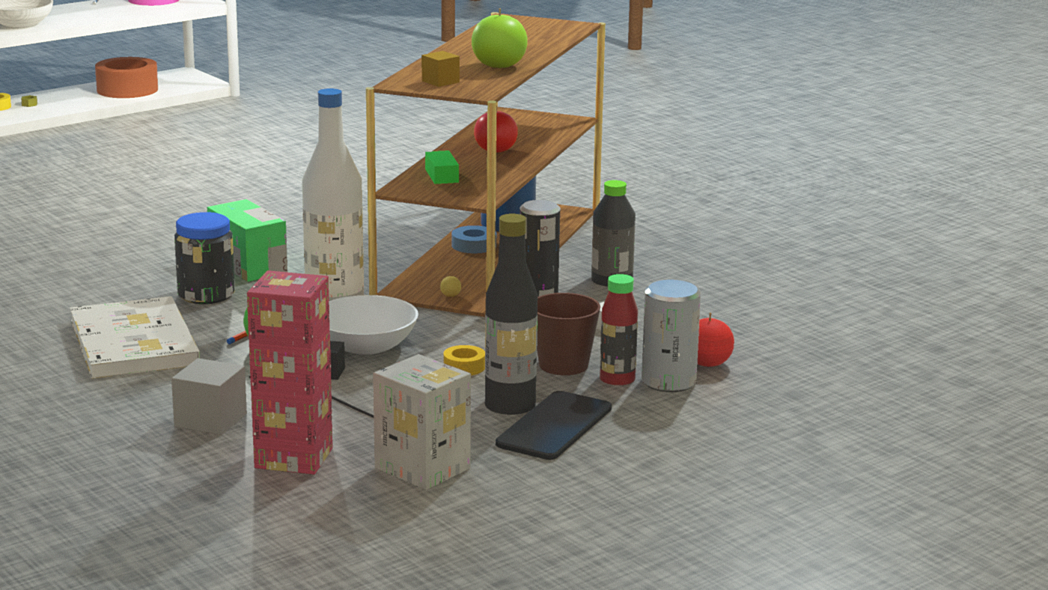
| farthest of the ball at (451, 286) and the cube at (209, 396) | the ball |
| true distance the block at (440, 68) to the ball at (451, 286) | 0.3m |
| the block at (440, 68) distance from lens | 2.4m |
